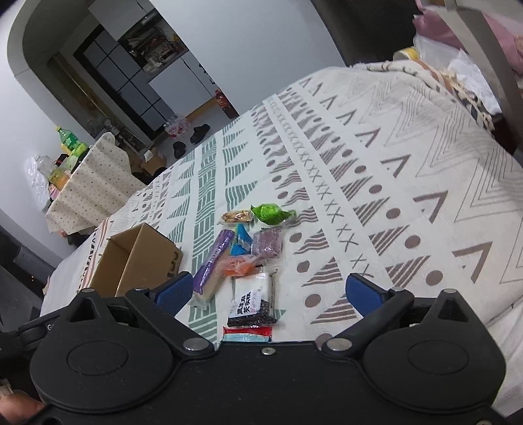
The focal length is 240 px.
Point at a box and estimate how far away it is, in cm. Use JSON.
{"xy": [139, 257], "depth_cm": 33.6}
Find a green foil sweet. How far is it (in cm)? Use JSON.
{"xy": [271, 214], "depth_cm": 32.2}
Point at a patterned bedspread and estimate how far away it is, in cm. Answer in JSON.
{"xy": [404, 194], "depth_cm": 25.6}
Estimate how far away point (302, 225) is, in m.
0.320
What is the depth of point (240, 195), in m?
0.445
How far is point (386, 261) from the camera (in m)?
0.224
